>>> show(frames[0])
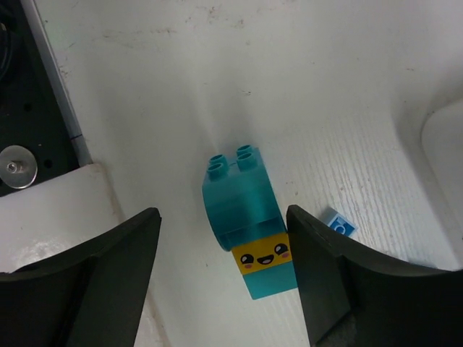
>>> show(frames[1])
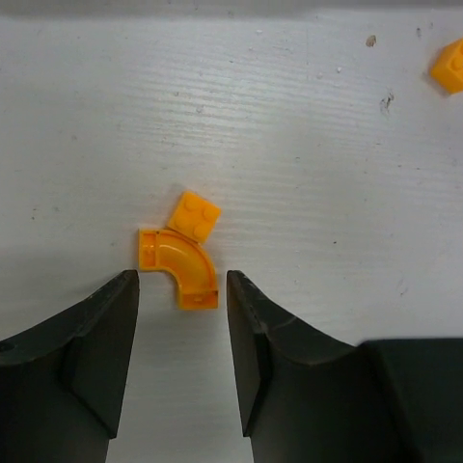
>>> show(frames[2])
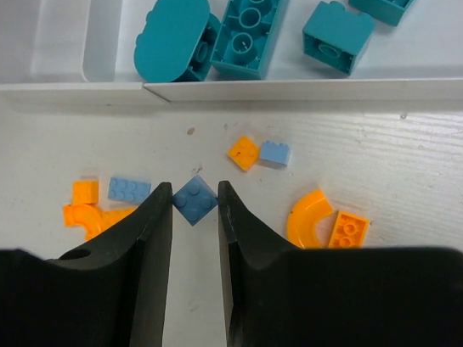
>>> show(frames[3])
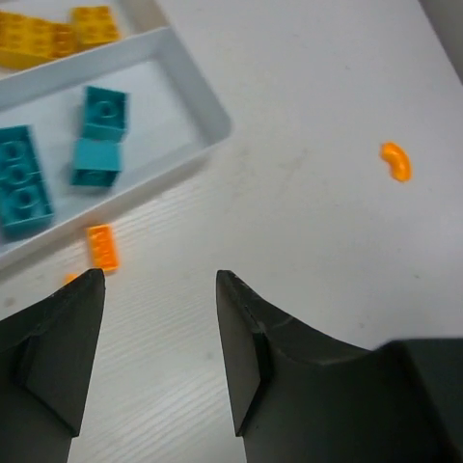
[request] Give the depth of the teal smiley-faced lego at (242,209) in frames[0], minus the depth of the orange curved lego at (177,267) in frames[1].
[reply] -24 millimetres
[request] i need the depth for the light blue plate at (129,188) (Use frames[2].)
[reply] ~235 millimetres
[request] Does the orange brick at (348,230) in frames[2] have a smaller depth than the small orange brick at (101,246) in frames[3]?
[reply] yes
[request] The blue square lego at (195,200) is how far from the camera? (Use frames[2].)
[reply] ~150 millimetres
